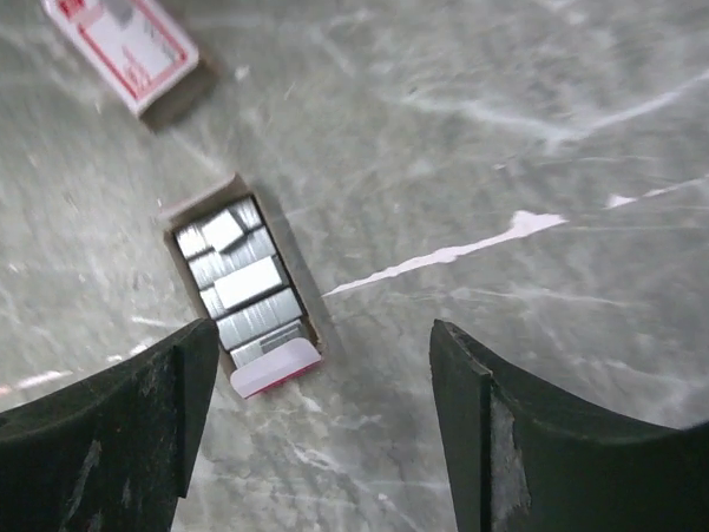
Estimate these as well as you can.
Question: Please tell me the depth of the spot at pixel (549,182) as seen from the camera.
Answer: roughly 0.211 m

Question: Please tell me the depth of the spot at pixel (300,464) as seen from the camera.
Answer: roughly 0.206 m

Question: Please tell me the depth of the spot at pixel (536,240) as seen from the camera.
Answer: roughly 0.209 m

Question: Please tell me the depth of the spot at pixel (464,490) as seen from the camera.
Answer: roughly 0.109 m

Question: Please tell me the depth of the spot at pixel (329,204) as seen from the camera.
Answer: roughly 0.213 m

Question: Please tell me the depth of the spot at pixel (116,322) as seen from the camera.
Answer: roughly 0.212 m

